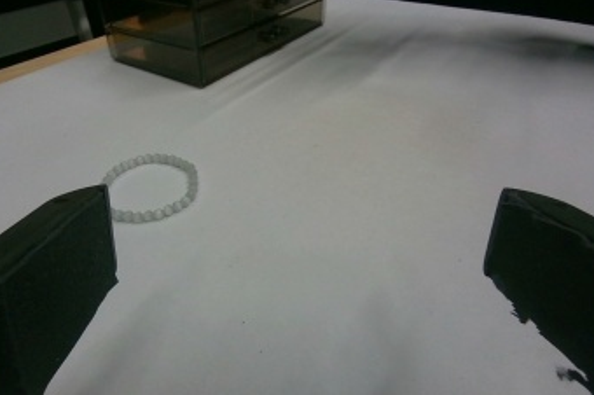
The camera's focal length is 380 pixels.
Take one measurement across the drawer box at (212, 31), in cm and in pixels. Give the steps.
True size ≈ 23.0 cm
Endpoints: (105, 31), (308, 31)
Apparent size = 308 - 105 = 203 px
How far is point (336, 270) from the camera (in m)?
0.185
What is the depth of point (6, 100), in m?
0.339
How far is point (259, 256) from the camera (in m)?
0.193
